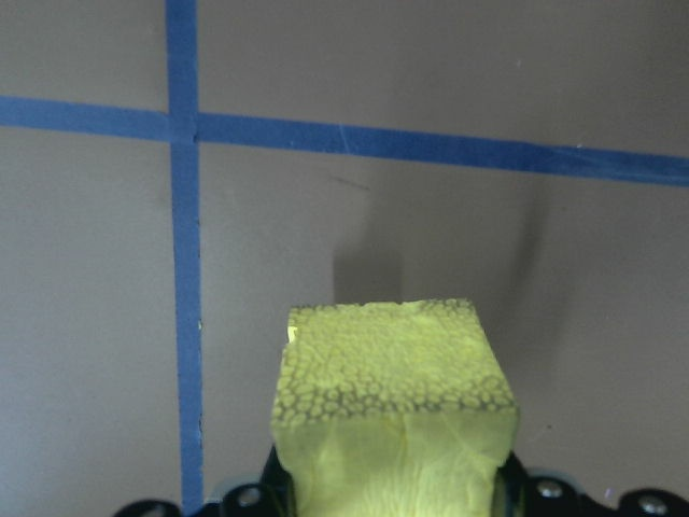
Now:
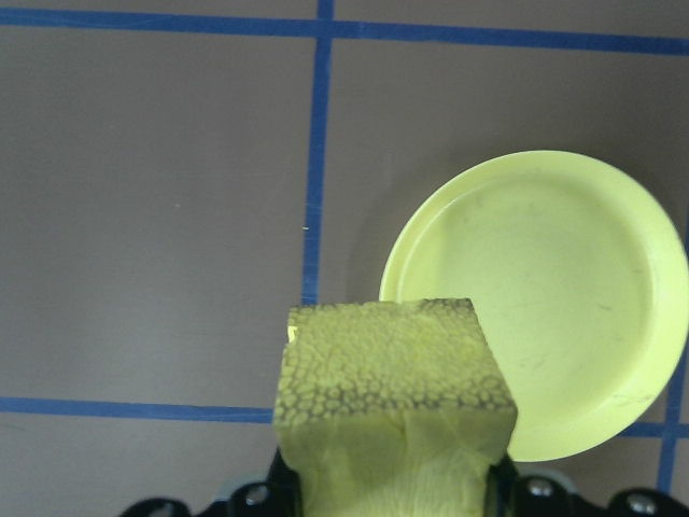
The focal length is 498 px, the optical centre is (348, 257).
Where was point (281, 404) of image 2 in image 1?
moved
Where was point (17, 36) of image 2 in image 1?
out of view
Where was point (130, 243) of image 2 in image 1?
out of view
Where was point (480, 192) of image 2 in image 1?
out of view
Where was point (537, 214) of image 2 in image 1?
out of view
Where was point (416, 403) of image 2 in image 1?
moved
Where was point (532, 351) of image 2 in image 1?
out of view
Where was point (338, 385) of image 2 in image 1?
moved
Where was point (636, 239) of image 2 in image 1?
out of view
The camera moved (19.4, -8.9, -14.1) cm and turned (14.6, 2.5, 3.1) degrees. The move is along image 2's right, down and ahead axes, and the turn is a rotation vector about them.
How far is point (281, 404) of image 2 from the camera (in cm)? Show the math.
In image 1: it moved, so can't triangulate
Depth ≈ 11.9 cm
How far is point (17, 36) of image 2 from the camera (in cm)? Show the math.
In image 1: out of view, so can't triangulate
Depth ≈ 29.3 cm
